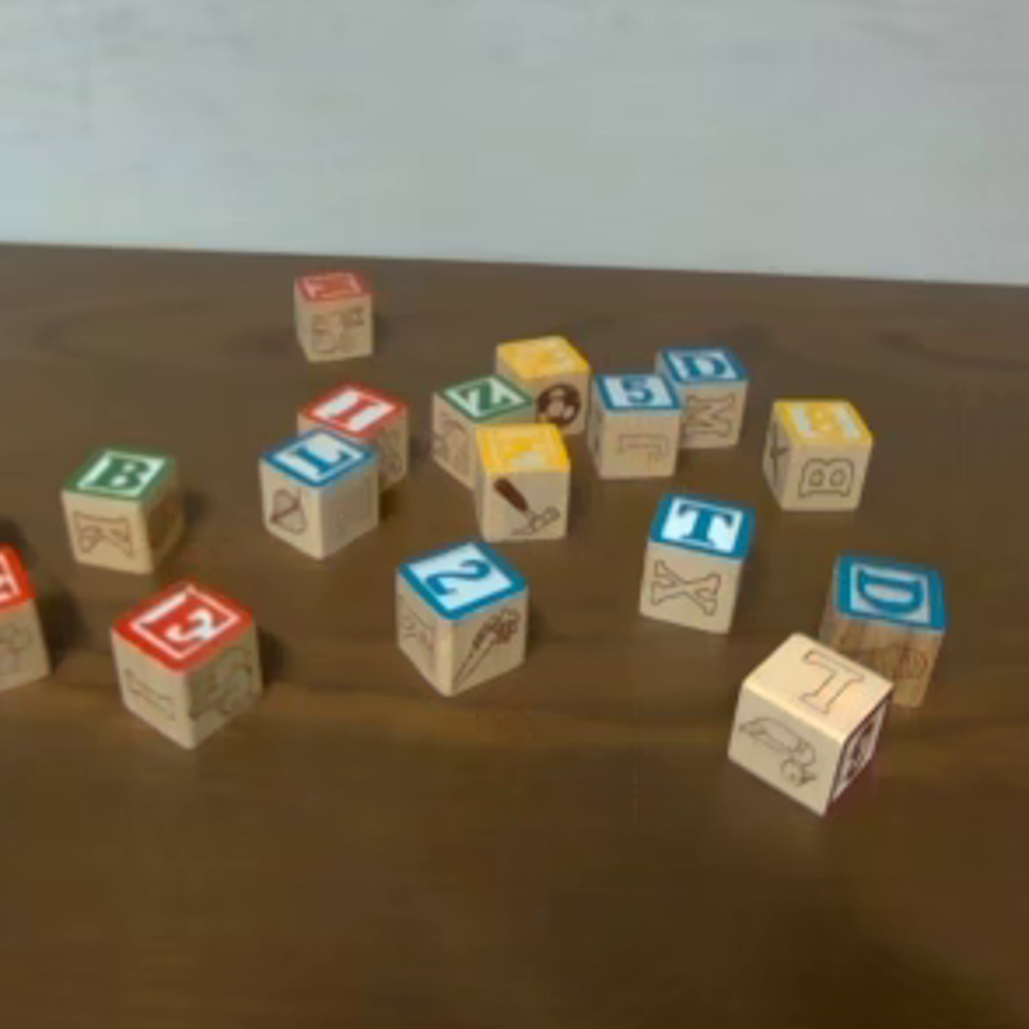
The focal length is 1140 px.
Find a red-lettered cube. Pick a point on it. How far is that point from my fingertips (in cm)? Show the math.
Where the fingertips would meet: at (463, 857), depth ≈ 9.5 cm
Red-lettered cube: at (183, 638), depth ≈ 31.4 cm
Forward = object depth - fingertip depth = 31.4 - 9.5 = 21.9 cm
Right of the fingertips ≈ -7.8 cm
Down from the fingertips ≈ 2.0 cm
Total distance = √(forward² + right² + down²) = √(21.9² + (-7.8)² + 2.0²) = 23.3 cm
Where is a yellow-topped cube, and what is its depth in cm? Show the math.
Position in the image: (519, 449)
Edge pixels: (523, 425), (523, 537)
Size in the image = 537 - 425 = 112 px
Actual size ≈ 4.0 cm
Distance = focal length × actual size / size in the image = 1140 × 4.0 / 112 = 40.7 cm
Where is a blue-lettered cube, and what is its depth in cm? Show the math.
Position in the image: (463, 596)
Edge pixels: (442, 551), (485, 680)
Size in the image = √((485 - 442)² + (680 - 551)²) = 136 px
Actual size ≈ 4.1 cm
Distance = focal length × actual size / size in the image = 1140 × 4.1 / 136 = 34.4 cm
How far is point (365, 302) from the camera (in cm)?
50.9
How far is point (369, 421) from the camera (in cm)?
41.5
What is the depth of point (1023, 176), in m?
0.582
